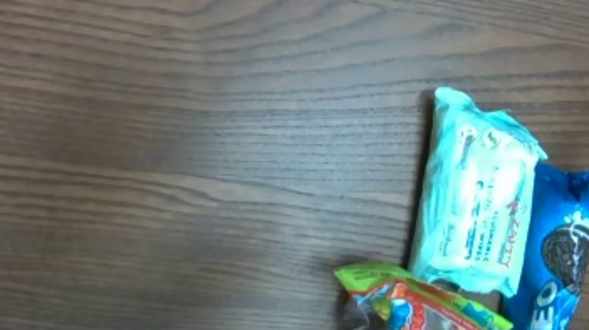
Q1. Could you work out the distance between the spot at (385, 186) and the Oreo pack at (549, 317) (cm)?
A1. about 13.5 cm

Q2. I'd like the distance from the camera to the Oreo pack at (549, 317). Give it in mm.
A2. about 333 mm

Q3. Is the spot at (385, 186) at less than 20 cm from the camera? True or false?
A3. false

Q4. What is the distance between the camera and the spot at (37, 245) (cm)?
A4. about 32.5 cm

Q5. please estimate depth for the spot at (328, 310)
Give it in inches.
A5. about 13.7 in

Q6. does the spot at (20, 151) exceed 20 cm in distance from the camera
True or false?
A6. true

